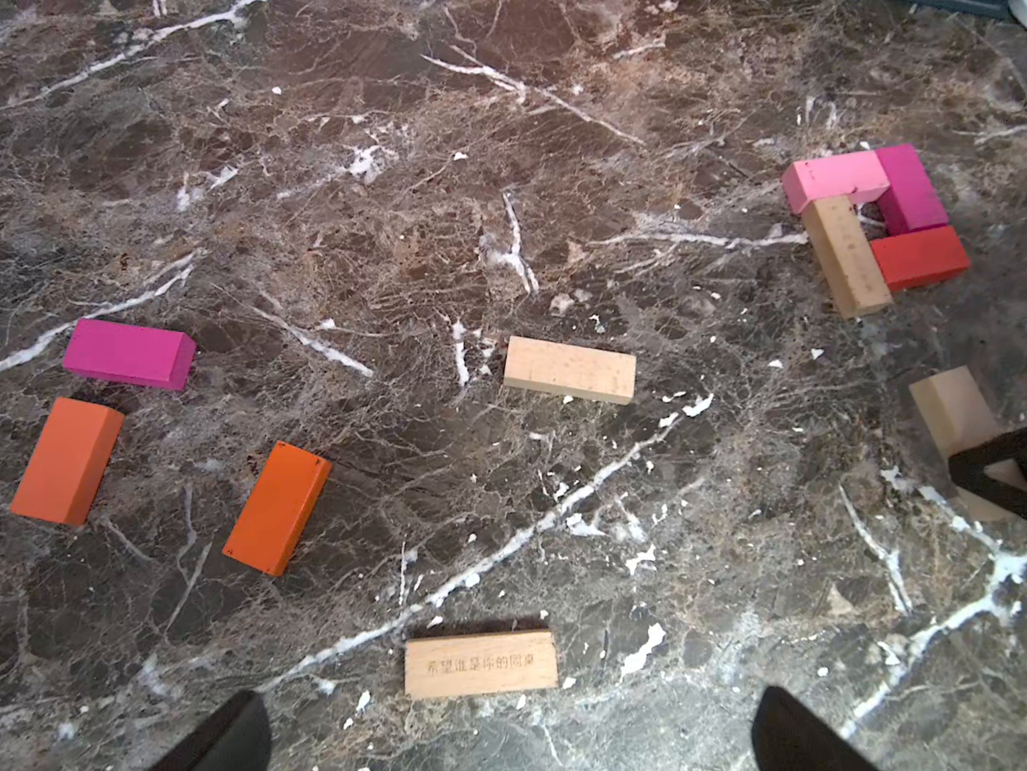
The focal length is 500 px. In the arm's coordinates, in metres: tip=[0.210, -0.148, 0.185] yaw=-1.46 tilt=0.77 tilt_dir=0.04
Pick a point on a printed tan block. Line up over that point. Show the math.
Printed tan block: pixel (479, 665)
Going straight down, the gripper lands at: (485, 644)
Error right in the image: about -0.003 m
Error up in the image: about -0.009 m
Image right, in the arm's axes = (cos(yaw), sin(yaw)) = (cos(-1.46), sin(-1.46)) = (0.111, -0.994)
Image up, in the arm's axes = (-sin(yaw), cos(yaw)) = (0.994, 0.111)
Move = error right * image right + error up * image up = -0.003 * (0.111, -0.994) + (-0.009) * (0.994, 0.111) = (-0.009, 0.002) m
Goal = tip + move = (0.210, -0.148) + (-0.009, 0.002) = (0.201, -0.146) m
Length of the move = sqrt((-0.009)^2 + 0.002^2) = 0.009 m
Lined up already (within 0.02 m)? 0.009 < 0.02, so yes
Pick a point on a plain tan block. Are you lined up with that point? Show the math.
Plain tan block: pixel (568, 369)
Going straight down, the gripper lands at: (485, 644)
Error right in the image: about 0.048 m
Error up in the image: about 0.139 m
Image right, in the arm's axes = (cos(yaw), sin(yaw)) = (cos(-1.46), sin(-1.46)) = (0.111, -0.994)
Image up, in the arm's axes = (-sin(yaw), cos(yaw)) = (0.994, 0.111)
Move = error right * image right + error up * image up = 0.048 * (0.111, -0.994) + 0.139 * (0.994, 0.111) = (0.143, -0.032) m
Goal = tip + move = (0.210, -0.148) + (0.143, -0.032) = (0.353, -0.180) m
Length of the move = sqrt(0.143^2 + (-0.032)^2) = 0.147 m
Lined up (within 0.02 m)? 0.147 >= 0.02, so no
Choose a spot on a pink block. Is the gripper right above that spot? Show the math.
Pink block: pixel (835, 179)
Going straight down, the gripper lands at: (485, 644)
Error right in the image: about 0.231 m
Error up in the image: about 0.266 m
Image right, in the arm's axes = (cos(yaw), sin(yaw)) = (cos(-1.46), sin(-1.46)) = (0.111, -0.994)
Image up, in the arm's axes = (-sin(yaw), cos(yaw)) = (0.994, 0.111)
Move = error right * image right + error up * image up = 0.231 * (0.111, -0.994) + 0.266 * (0.994, 0.111) = (0.290, -0.200) m
Goal = tip + move = (0.210, -0.148) + (0.290, -0.200) = (0.500, -0.348) m
Length of the move = sqrt(0.290^2 + (-0.200)^2) = 0.352 m
Lined up (within 0.02 m)? 0.352 >= 0.02, so no
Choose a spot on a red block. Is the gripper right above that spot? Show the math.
Red block: pixel (920, 257)
Going straight down, the gripper lands at: (485, 644)
Error right in the image: about 0.276 m
Error up in the image: about 0.212 m
Image right, in the arm's axes = (cos(yaw), sin(yaw)) = (cos(-1.46), sin(-1.46)) = (0.111, -0.994)
Image up, in the arm's axes = (-sin(yaw), cos(yaw)) = (0.994, 0.111)
Move = error right * image right + error up * image up = 0.276 * (0.111, -0.994) + 0.212 * (0.994, 0.111) = (0.241, -0.251) m
Goal = tip + move = (0.210, -0.148) + (0.241, -0.251) = (0.451, -0.399) m
Length of the move = sqrt(0.241^2 + (-0.251)^2) = 0.348 m
Lined up (within 0.02 m)? 0.348 >= 0.02, so no
